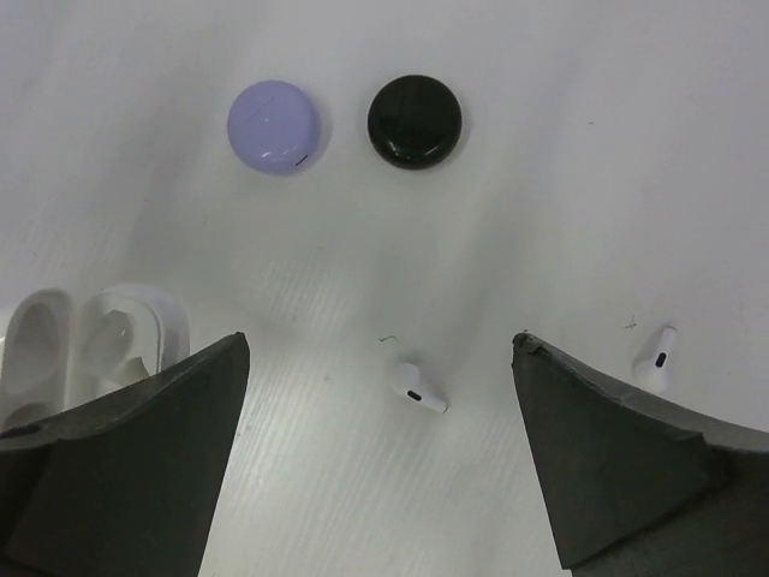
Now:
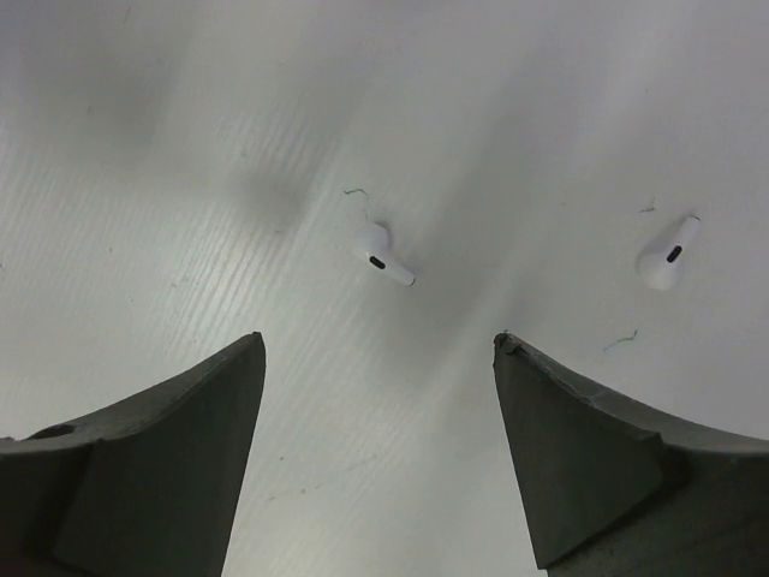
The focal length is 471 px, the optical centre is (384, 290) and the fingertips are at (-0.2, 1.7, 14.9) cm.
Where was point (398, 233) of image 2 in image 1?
[427, 370]
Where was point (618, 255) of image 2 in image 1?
[614, 365]
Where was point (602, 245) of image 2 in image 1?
[599, 359]
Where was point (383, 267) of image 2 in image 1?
[420, 399]
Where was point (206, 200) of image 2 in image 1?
[265, 357]
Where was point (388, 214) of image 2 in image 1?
[417, 354]
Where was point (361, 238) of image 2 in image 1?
[397, 377]
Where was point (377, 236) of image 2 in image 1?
[411, 373]
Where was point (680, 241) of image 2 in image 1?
[663, 348]
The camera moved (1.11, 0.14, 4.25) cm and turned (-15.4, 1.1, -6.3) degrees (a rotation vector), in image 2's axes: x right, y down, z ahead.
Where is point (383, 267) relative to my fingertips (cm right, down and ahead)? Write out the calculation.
Same point in image 1: (420, 399)
Lens distortion: small
Without the rotation = (420, 399) rotated by (15.4, -1.1, 6.3) degrees = (405, 273)
Parallax in x = 405 - 383 = 22 px
Pixels from centre = 405 - 384 = 21 px
Depth = (focal length * move right - pixels from centre * move ahead) / parallax = (471 * 1.11 - 21 * 4.25) / 22 = (522.81 - 89.25) / 22 = 433.56 / 22 = 19.7 cm
Right of the camera = (x - centre x) * depth / focal length = (383 - 384) * 19.7 / 471 = 0.0 cm
Down from the camera = (y - centre y) * depth / focal length = (267 - 290) * 19.7 / 471 = -1.0 cm
Offset = (right, down, depth) - fingertips = (0.0, -1.0, 19.7) - (-0.2, 1.7, 14.9) = (0.2, -2.7, 4.8) cm
Would the fingertips close on that exact spot? no
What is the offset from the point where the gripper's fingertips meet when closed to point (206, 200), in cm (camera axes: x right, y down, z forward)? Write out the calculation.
Same point in image 1: (265, 357)
Lens distortion: small
Without the rotation = (265, 357) rotated by (15.4, -1.1, 6.3) degrees = (255, 216)
Parallax in x = 255 - 206 = 49 px
Pixels from centre = 255 - 384 = -129 px
Depth = (focal length * move right - pixels from centre * move ahead) / parallax = (471 * 1.11 - (-129) * 4.25) / 49 = (522.81 - (-548.25)) / 49 = 1071.06 / 49 = 21.9 cm
Right of the camera = (x - centre x) * depth / focal length = (206 - 384) * 21.9 / 471 = -8.3 cm
Down from the camera = (y - centre y) * depth / focal length = (200 - 290) * 21.9 / 471 = -4.2 cm
Offset = (right, down, depth) - fingertips = (-8.3, -4.2, 21.9) - (-0.2, 1.7, 14.9) = (-8.1, -5.9, 7.0) cm
Would the fingertips close on that exact spot? no
